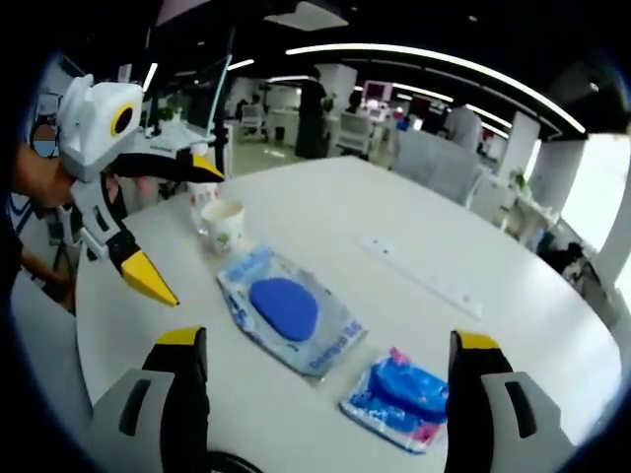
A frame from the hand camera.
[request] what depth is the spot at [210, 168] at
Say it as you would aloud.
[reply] twenty centimetres
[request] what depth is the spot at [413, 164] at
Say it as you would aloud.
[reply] one hundred five centimetres
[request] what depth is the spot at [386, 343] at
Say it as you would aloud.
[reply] twenty-five centimetres
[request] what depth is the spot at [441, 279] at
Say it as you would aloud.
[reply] thirty-seven centimetres
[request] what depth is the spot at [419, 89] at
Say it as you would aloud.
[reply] three hundred ninety-one centimetres
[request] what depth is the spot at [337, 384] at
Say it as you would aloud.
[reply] twenty centimetres
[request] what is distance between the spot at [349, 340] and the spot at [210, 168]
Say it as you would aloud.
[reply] twenty-six centimetres
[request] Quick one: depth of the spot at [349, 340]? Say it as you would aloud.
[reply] twenty-three centimetres
